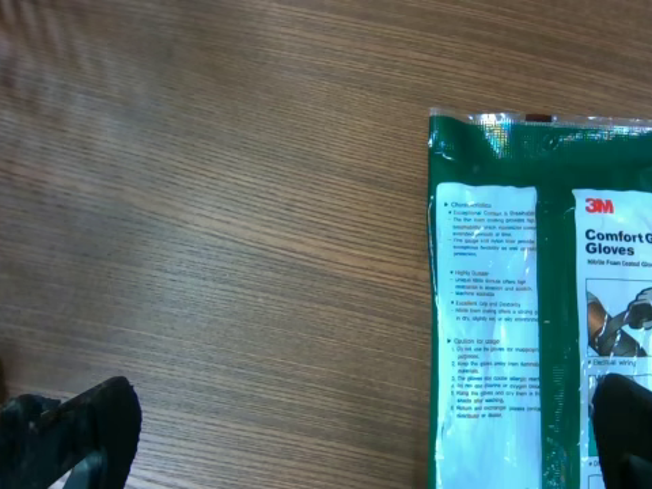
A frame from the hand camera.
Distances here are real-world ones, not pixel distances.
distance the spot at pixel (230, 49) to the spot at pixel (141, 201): 9.8 centimetres
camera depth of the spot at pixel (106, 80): 25.4 centimetres
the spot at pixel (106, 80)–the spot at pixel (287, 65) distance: 9.9 centimetres
